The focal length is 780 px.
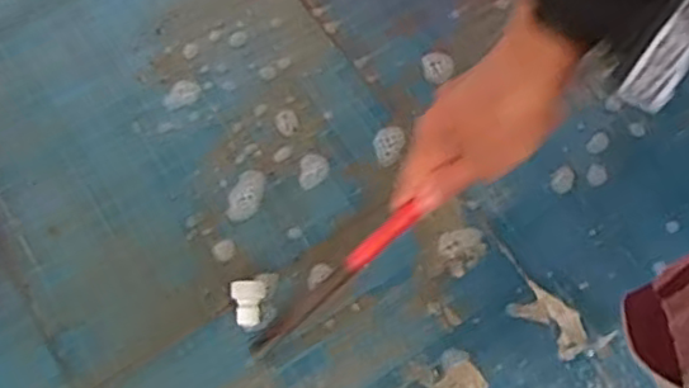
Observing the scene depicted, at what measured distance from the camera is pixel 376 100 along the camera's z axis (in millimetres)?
600

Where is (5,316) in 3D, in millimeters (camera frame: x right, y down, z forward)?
(-237, 86, 548)

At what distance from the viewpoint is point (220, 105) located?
1.974 ft

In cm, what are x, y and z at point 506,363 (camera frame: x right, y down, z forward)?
(11.0, 11.5, 52.8)

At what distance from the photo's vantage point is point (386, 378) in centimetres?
52.5

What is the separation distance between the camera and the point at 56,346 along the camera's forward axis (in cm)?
53.8

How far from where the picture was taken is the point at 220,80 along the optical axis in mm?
610

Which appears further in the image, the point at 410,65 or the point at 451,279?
the point at 410,65

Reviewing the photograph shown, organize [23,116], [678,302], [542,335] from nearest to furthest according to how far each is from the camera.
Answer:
[678,302], [542,335], [23,116]

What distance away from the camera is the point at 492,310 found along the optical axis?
541mm

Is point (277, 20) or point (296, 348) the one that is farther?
point (277, 20)

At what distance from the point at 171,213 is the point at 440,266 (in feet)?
0.650

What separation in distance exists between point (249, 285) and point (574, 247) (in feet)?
0.754

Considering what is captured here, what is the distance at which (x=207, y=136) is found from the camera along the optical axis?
59.1 cm

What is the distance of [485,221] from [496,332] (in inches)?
3.20

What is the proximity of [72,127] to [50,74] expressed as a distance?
0.175ft

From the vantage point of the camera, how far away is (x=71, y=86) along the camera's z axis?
2.007 feet

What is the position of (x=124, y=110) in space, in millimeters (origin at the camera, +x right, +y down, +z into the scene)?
(-168, -63, 600)

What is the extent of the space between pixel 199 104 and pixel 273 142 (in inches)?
2.60

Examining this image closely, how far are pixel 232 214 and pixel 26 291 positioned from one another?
15.4cm

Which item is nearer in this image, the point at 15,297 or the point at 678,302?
the point at 678,302

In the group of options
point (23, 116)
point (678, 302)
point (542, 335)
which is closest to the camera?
point (678, 302)

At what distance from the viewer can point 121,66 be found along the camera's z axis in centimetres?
61.6
